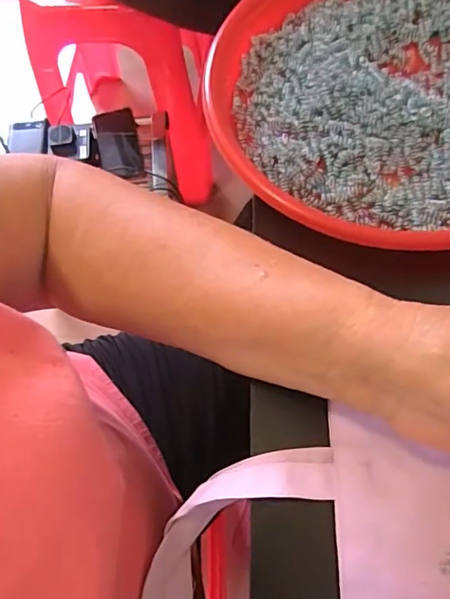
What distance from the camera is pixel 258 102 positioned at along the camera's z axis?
1.152 feet

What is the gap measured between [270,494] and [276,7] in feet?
1.083

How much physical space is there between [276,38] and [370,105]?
88 mm

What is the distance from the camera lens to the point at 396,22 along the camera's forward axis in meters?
0.375

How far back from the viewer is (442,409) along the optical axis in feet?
0.653

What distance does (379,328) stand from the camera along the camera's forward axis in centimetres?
21.0

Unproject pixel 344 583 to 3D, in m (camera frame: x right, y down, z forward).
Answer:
(0.054, 0.133, 0.232)

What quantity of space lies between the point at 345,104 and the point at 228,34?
0.093 meters

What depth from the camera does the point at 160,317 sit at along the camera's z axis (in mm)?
266

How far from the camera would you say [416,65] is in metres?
0.366

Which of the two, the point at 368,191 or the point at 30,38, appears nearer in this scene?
the point at 368,191

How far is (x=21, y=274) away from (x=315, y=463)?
7.52 inches

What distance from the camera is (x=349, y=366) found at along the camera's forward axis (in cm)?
21.8

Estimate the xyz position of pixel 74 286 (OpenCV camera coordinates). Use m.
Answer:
(-0.088, -0.005, 0.287)

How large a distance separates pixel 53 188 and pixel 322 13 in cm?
23.3

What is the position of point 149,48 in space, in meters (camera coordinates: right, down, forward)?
(-0.144, -0.446, 0.944)

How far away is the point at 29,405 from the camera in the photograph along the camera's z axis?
0.204 m

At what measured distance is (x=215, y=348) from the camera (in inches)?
10.19

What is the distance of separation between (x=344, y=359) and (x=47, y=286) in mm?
184
